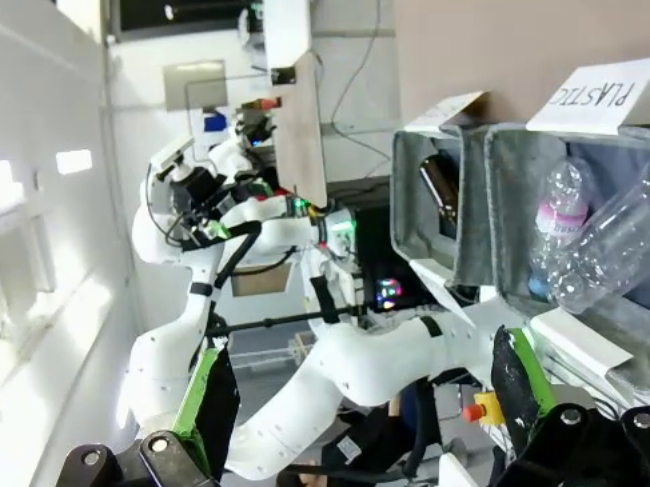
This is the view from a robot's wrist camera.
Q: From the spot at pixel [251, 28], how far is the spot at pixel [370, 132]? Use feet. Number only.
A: 9.8
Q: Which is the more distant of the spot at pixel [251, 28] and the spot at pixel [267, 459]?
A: spot at pixel [251, 28]
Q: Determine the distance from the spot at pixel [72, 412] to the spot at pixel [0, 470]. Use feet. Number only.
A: 3.5
